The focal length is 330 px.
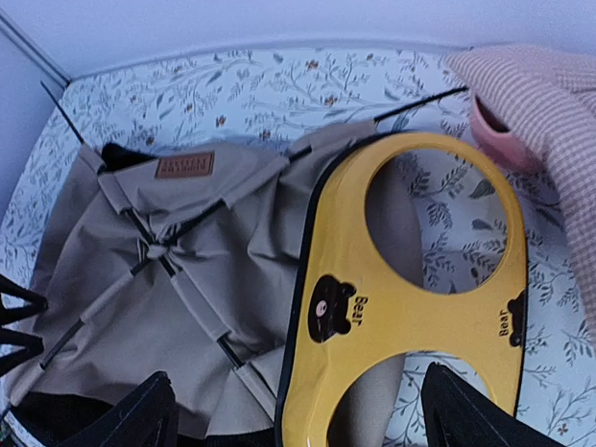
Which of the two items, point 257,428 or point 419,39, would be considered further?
point 419,39

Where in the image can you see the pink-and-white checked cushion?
(554, 101)

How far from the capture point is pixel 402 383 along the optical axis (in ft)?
0.837

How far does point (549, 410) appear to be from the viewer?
8.13 inches

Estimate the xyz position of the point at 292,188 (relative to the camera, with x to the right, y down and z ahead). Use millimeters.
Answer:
(-6, -35, 323)

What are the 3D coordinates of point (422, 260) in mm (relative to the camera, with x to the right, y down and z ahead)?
(106, 31, 264)

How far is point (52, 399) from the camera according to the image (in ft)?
0.844

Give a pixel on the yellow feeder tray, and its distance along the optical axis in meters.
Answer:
(410, 312), 0.214 meters

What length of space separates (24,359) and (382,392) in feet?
1.004

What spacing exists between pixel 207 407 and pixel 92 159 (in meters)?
0.320

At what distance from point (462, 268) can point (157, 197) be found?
0.311 m

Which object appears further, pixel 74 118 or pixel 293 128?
pixel 74 118

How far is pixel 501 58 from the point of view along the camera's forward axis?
243 mm

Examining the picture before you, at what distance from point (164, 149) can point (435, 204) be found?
0.351 metres

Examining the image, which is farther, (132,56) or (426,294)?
(132,56)

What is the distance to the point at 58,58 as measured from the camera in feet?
1.839

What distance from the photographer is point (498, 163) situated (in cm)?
29.8

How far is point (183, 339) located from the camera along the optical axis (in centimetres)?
31.5

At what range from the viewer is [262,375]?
249 mm
